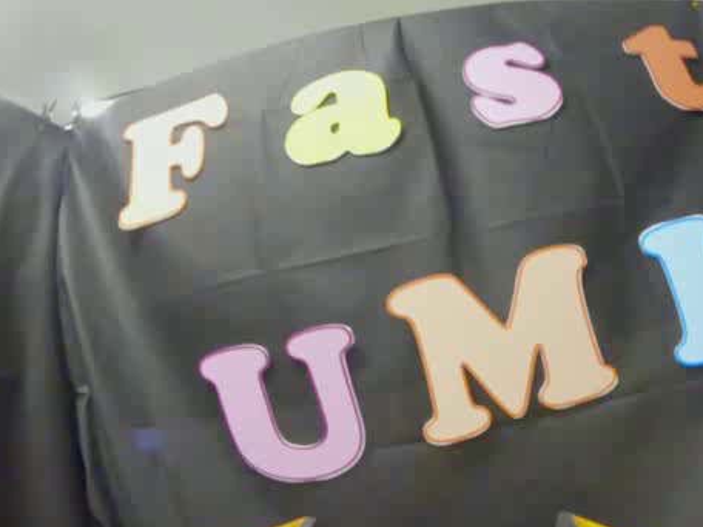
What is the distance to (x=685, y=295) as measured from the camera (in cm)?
79.0

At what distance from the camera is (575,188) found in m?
0.902

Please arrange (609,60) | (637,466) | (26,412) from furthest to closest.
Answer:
(609,60), (26,412), (637,466)

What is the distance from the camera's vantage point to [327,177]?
1012 mm

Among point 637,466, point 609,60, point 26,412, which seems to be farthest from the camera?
point 609,60

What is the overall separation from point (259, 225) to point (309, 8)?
6.700 feet

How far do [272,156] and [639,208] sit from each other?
0.757 metres

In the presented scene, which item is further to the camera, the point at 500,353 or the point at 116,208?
the point at 116,208

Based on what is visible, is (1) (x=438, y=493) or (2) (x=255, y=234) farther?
(2) (x=255, y=234)

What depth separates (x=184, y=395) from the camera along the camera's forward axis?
94.6 cm

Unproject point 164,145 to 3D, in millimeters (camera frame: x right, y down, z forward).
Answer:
(-452, -327, 1124)

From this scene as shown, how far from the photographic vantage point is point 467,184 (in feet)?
3.113

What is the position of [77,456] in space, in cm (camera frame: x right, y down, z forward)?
(-61.0, 43.4, 89.5)

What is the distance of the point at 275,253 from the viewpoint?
98.6 centimetres

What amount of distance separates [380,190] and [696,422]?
2.582 ft

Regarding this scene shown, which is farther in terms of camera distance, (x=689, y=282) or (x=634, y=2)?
(x=634, y=2)

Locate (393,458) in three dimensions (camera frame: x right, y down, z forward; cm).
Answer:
(6.6, 39.4, 83.3)

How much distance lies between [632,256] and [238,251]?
0.765m

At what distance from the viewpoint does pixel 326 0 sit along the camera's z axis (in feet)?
7.803

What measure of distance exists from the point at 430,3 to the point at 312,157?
215.3cm

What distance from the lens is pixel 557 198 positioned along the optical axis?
0.904 metres

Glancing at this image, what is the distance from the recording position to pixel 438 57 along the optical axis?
1.060 metres

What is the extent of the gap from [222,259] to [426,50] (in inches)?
27.43
